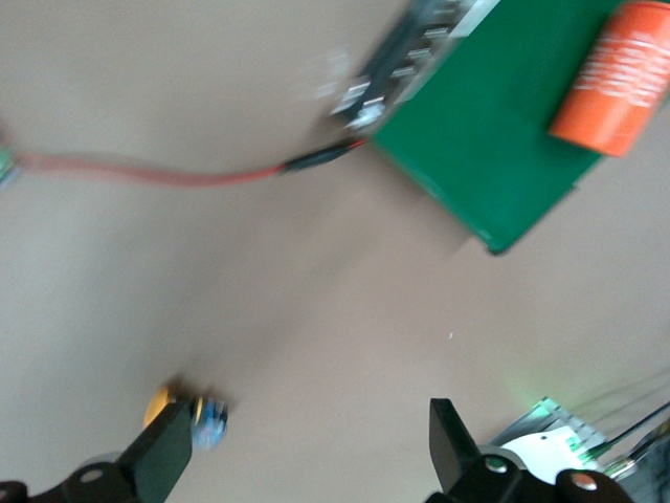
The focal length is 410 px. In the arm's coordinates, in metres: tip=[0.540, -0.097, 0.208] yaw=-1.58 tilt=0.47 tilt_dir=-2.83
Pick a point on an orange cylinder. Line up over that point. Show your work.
Orange cylinder: pixel (620, 86)
Spot straight below the gripper: (284, 205)
Gap right in the image ≈ 0.214 m
Gap up in the image ≈ 0.097 m
Image right, in the arm's axes = (cos(yaw), sin(yaw)) = (cos(-1.58), sin(-1.58)) = (-0.009, -1.000)
Image up, in the arm's axes = (-sin(yaw), cos(yaw)) = (1.000, -0.009)
Move = gap right × image right + gap up × image up = 0.214 × (-0.009, -1.000) + 0.097 × (1.000, -0.009) = (0.095, -0.215) m
New position = tip + move = (0.540, -0.097) + (0.095, -0.215) = (0.635, -0.312) m
Length of the move = √(0.095² + (-0.215)²) = 0.235 m
Lined up already (within 0.02 m)? 0.235 ≥ 0.02, so no
